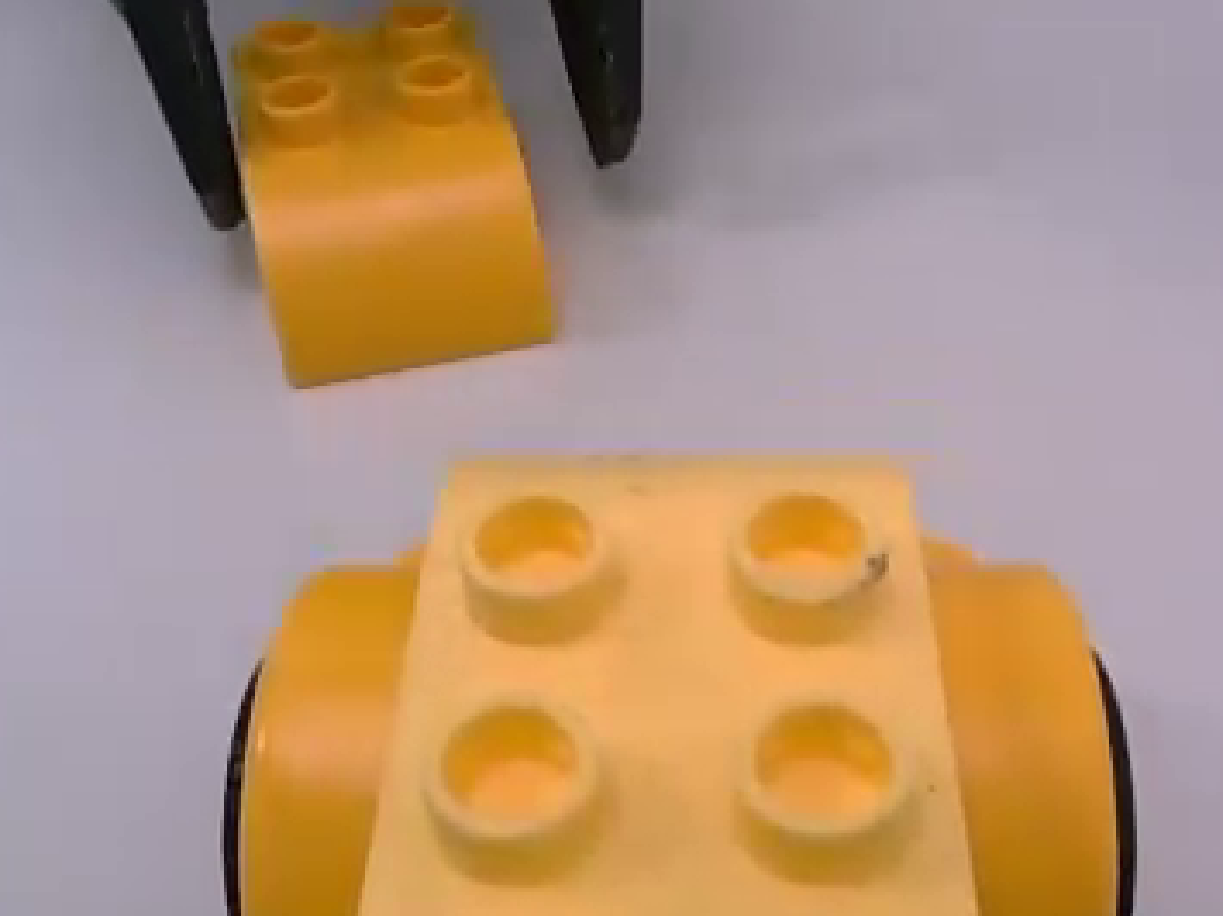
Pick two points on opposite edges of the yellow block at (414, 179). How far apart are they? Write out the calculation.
Real span: about 3.1 cm
Edge pixels: (248, 213), (522, 158)
Span in the image = sqrt((522 - 248)^2 + (213 - 158)^2) = 279 px
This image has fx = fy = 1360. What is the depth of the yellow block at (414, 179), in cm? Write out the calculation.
Distance from the camera = focal length * real span / span in the image = 1360 * 3.1 / 279 = 15.1 cm
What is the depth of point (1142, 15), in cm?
21.7
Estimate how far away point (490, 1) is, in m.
0.226
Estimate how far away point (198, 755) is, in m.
0.126
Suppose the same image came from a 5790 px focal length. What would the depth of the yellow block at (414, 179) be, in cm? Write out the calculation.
Distance from the camera = focal length * real span / span in the image = 5790 * 3.1 / 279 = 64.3 cm
